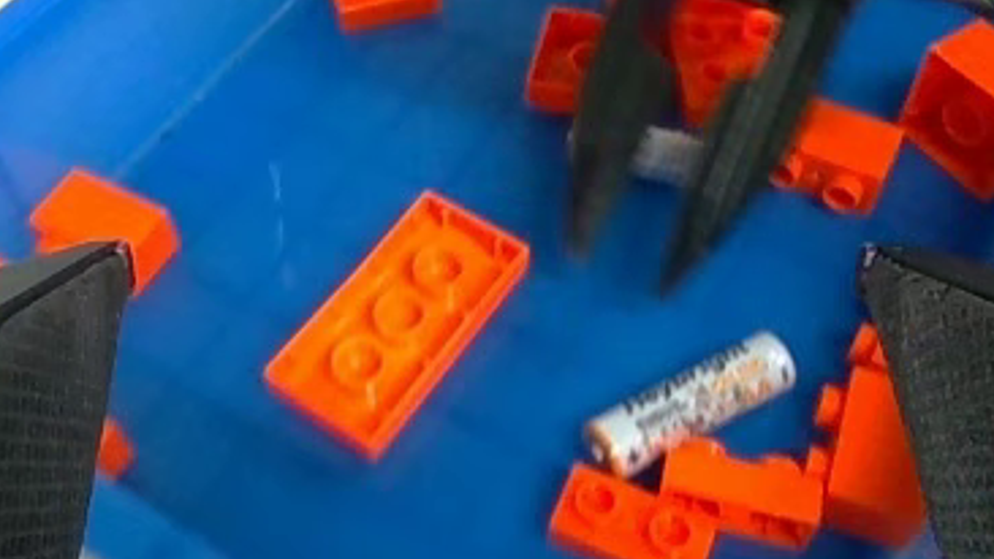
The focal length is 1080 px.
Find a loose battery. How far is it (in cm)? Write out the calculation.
Pixel: (691, 397)
Edges: (592, 458), (790, 356)
Size in the image = sqrt((790 - 592)**2 + (458 - 356)**2) = 223 px
Actual size ~ 4.8 cm
Distance = focal length * actual size / size in the image = 1080 * 4.8 / 223 = 23.2 cm
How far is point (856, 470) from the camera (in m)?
0.203
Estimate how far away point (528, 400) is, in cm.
23.3
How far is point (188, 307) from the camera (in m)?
0.252
